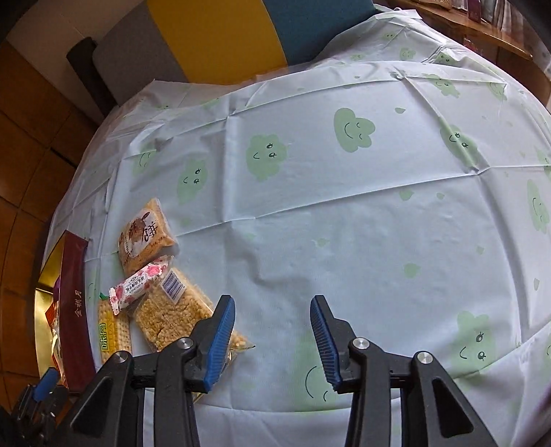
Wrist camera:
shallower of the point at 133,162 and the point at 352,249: the point at 352,249
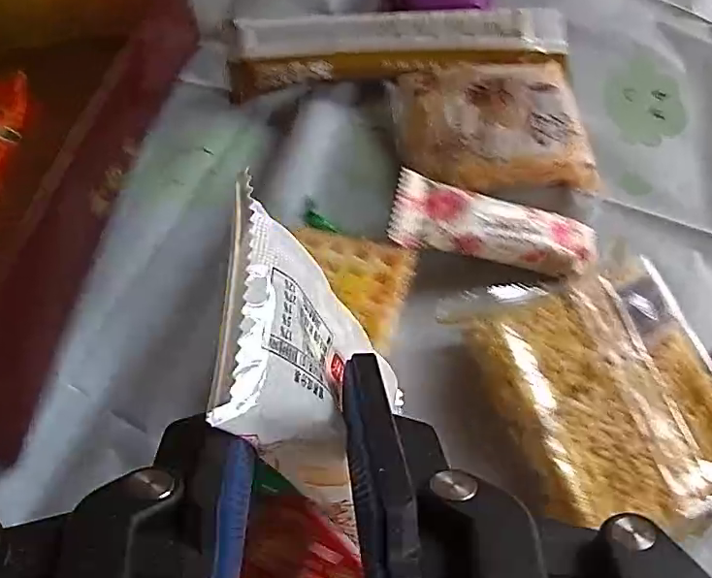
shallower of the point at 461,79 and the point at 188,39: the point at 461,79
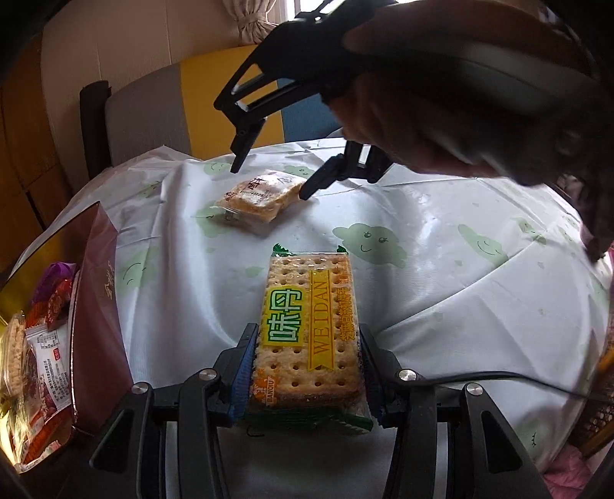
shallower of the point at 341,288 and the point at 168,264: the point at 341,288
